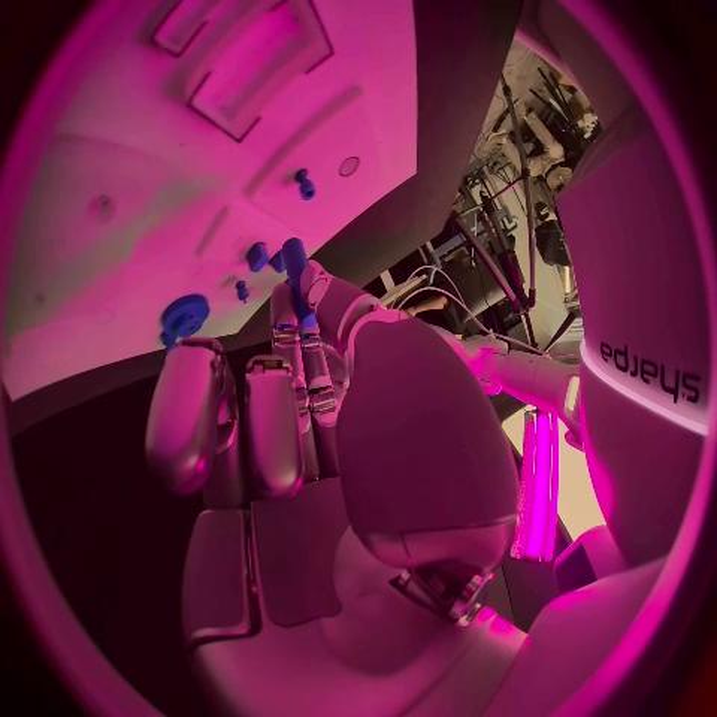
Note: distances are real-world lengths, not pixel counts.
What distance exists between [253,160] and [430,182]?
291mm

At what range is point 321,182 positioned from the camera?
16.5cm

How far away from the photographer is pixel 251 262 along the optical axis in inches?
7.48

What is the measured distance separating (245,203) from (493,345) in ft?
1.76

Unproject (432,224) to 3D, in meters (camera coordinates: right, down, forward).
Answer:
(0.219, -0.293, 0.482)

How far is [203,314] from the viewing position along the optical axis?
209 millimetres

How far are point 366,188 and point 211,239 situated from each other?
180 millimetres

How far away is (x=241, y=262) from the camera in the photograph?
20.0 centimetres

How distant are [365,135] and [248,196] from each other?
11.0cm

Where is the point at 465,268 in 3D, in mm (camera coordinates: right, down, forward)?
(865, -553, 1347)

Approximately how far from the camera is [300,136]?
0.363ft

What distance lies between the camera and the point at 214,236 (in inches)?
5.69

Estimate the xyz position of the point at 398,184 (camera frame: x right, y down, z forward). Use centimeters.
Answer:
(6.4, -19.5, 23.9)

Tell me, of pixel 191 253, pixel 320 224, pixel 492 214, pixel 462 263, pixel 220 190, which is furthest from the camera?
pixel 462 263

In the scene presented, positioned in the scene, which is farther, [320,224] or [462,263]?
[462,263]

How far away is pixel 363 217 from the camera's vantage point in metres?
0.28

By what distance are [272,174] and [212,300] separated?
6.59 inches

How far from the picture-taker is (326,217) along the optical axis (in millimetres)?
224

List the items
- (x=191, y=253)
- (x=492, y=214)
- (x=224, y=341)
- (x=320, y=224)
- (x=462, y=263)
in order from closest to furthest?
(x=191, y=253) → (x=320, y=224) → (x=224, y=341) → (x=492, y=214) → (x=462, y=263)

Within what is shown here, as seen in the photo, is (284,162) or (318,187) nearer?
(284,162)

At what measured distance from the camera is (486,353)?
0.43 meters

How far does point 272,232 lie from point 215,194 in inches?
3.11
